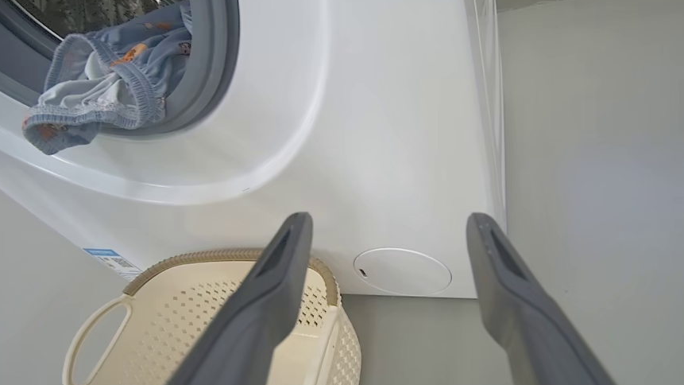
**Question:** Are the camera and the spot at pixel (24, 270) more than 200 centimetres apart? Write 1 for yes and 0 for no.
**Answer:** 0

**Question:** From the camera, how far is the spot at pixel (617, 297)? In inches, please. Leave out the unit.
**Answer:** 15.2

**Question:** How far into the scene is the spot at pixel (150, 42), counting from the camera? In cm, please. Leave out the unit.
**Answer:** 36.4

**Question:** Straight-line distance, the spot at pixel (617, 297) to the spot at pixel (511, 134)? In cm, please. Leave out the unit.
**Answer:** 28.8

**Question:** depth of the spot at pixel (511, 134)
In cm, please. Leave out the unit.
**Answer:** 59.0

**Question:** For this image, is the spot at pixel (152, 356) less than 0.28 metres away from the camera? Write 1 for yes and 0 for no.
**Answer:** 0

